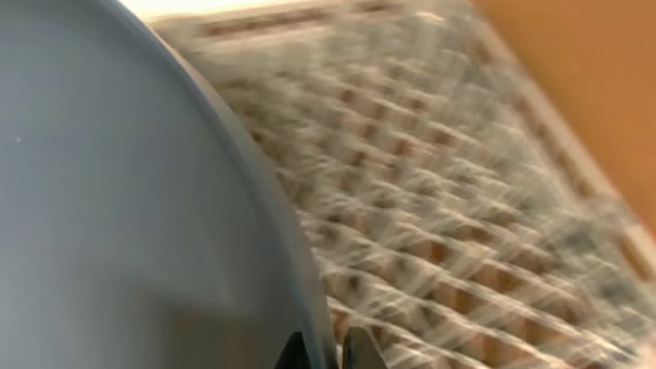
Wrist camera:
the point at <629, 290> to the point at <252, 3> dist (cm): 54.0
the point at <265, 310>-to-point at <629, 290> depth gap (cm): 36.2
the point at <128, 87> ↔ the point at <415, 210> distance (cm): 43.1
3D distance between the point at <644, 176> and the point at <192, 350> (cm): 50.9
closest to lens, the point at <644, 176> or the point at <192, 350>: point at <192, 350>
